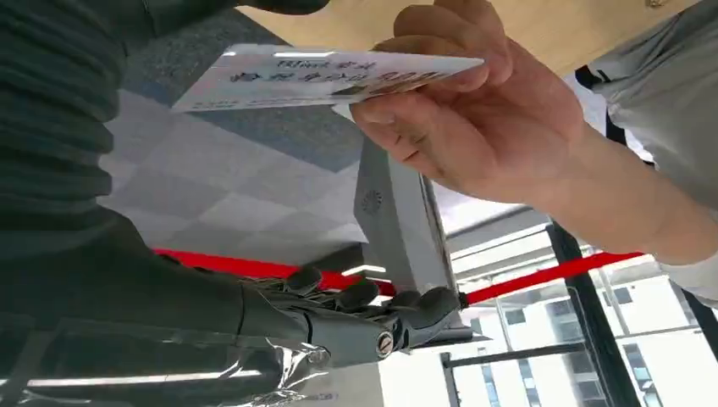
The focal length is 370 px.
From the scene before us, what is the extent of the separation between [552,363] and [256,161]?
314.0 centimetres

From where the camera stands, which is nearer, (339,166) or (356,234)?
(339,166)

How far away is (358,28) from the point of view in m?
0.376

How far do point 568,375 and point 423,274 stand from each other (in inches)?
111.82

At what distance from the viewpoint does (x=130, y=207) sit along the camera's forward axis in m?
2.142

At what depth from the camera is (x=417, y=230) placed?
1335mm

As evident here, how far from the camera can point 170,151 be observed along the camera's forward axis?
1.756m

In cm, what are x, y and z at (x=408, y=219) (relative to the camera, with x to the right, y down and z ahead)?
(17.6, 4.6, 132.0)

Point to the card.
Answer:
(322,76)

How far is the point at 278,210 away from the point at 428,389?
7.465ft

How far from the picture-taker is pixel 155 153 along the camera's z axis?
5.755 feet

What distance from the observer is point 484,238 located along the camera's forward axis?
3.440 m

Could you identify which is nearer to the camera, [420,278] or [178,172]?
[420,278]

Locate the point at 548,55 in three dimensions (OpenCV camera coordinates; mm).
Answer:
(235, -188, 453)

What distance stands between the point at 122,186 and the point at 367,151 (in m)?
1.399

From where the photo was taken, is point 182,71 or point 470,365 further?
point 470,365

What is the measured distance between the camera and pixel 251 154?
1.887 metres

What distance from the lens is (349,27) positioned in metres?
0.374
